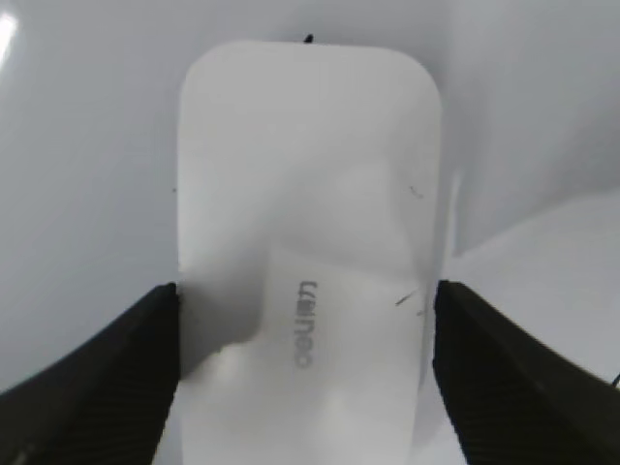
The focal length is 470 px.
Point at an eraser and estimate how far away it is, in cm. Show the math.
Position in the image: (305, 194)
Endpoints: (178, 253), (429, 254)
Apparent size = √((429 − 178)² + (254 − 253)²) = 251 px
Actual size ≈ 6.0 cm
Depth = focal length × actual size ÷ apparent size = 470 × 6.0 ÷ 251 = 11.2 cm
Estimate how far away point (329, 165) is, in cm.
10.9
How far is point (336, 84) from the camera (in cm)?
10.7
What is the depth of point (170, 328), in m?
0.109
